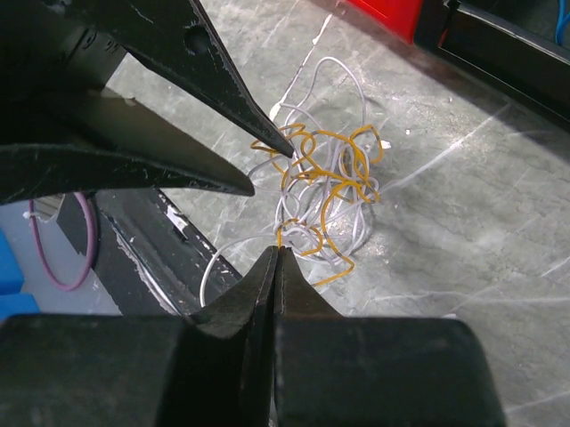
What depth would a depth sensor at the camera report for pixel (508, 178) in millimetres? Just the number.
176

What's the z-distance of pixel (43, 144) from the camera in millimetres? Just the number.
84

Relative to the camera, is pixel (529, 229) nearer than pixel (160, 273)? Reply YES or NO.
YES.

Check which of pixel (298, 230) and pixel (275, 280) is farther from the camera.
pixel (298, 230)

